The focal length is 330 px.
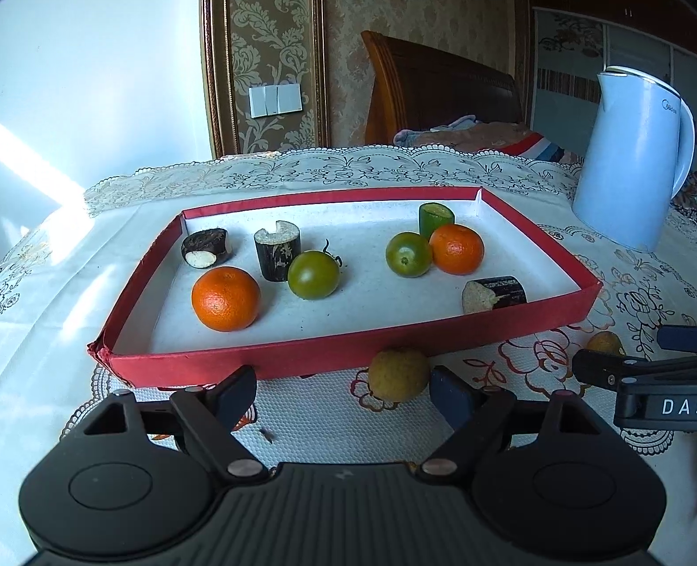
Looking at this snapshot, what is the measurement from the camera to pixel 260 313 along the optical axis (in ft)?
0.71

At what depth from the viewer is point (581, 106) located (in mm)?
2397

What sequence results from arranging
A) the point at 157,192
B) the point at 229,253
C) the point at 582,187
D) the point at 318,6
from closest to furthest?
the point at 229,253
the point at 582,187
the point at 157,192
the point at 318,6

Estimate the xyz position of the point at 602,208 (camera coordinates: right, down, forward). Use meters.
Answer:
(0.325, -0.097, 0.326)

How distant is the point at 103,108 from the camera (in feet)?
1.79

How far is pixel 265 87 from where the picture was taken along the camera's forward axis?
78.1 cm

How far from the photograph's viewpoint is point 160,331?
0.645 feet

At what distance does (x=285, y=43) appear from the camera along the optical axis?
0.76 metres

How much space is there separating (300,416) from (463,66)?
6.164 ft

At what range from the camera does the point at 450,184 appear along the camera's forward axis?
16.93 inches

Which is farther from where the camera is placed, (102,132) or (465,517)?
(102,132)

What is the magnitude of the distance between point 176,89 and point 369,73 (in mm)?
747

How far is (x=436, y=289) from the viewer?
23.3 cm

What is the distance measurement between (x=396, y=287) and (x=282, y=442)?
0.14m

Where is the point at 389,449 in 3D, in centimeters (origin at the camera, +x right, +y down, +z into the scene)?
(1.9, 7.6, 13.8)

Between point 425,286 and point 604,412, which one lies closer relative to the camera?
point 604,412

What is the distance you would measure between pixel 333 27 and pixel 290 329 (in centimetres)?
112.9

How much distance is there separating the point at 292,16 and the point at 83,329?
3.186ft

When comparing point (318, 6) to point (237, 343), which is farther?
point (318, 6)

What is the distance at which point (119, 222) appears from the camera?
360 mm

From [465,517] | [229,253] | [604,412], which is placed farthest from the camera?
[229,253]

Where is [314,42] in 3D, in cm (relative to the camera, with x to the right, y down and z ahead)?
(-10.0, -73.9, 81.9)

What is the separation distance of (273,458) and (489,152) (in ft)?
2.08
